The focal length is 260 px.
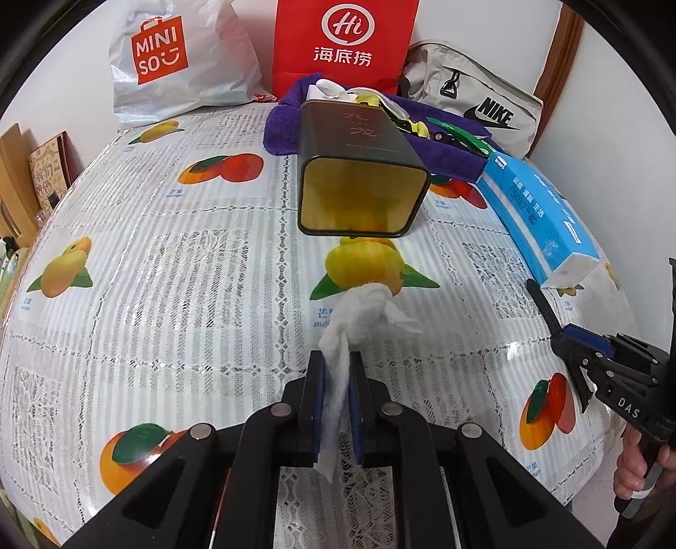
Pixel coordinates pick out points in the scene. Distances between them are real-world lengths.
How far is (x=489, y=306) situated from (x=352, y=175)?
0.132 metres

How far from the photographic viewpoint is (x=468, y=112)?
35.4 cm

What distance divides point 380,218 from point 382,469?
15.2 cm

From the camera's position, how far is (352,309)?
11.6 centimetres

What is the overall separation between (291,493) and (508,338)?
6.56 inches

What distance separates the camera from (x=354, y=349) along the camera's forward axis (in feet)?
0.379

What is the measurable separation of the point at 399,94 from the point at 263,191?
424mm

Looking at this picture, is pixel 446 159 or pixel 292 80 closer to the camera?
pixel 446 159

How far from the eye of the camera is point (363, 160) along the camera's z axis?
130mm

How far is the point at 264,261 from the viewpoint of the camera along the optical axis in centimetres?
15.7

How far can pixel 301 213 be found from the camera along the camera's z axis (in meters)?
0.160

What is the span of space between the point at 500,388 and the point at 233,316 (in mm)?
167

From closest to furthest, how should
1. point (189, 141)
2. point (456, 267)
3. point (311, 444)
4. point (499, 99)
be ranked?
point (311, 444)
point (456, 267)
point (189, 141)
point (499, 99)

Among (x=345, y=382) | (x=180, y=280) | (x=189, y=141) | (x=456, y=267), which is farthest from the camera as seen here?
(x=189, y=141)

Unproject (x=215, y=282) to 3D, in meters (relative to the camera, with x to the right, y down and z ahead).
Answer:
(-0.070, -0.007, 0.143)

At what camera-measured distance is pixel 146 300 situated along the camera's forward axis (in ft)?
0.417

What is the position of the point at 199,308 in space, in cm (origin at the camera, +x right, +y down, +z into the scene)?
(-7.5, 0.9, 13.1)

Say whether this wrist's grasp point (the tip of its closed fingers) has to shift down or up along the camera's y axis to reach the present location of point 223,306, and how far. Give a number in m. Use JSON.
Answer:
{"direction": "up", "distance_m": 0.027}

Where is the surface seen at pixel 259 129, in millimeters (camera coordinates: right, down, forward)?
(-90, -200, 261)

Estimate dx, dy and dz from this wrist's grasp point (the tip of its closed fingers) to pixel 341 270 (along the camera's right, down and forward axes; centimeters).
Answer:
(0.5, -4.9, 3.1)

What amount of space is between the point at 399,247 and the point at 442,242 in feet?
0.146

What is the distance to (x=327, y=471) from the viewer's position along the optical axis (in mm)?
96

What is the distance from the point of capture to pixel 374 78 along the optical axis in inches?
13.17

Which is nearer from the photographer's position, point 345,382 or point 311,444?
point 311,444

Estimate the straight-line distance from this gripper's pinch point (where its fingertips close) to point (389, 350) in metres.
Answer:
0.032

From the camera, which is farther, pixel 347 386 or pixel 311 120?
pixel 311 120

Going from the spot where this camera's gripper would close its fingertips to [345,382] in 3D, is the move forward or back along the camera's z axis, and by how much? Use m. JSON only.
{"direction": "back", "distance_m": 0.024}
